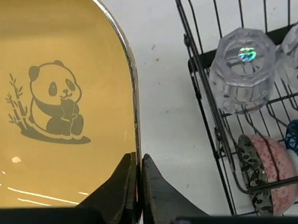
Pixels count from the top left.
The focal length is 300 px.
Please determine whether pixel <132, 23> is closer to the camera than pixel <93, 101>.
(A) No
(B) Yes
A

Depth comparison between pixel <200, 49> and pixel <21, 187>: which is farther?
(A) pixel <21, 187>
(B) pixel <200, 49>
B

Between pixel <178, 173> and the yellow plate @ <7, 83>, which is further from where the shot was taken?
(A) the yellow plate @ <7, 83>
(B) pixel <178, 173>
B

What's the camera's distance to pixel <39, 50>?
(A) 91 millimetres
(B) 166 millimetres
(C) 303 millimetres
(D) 553 millimetres
B

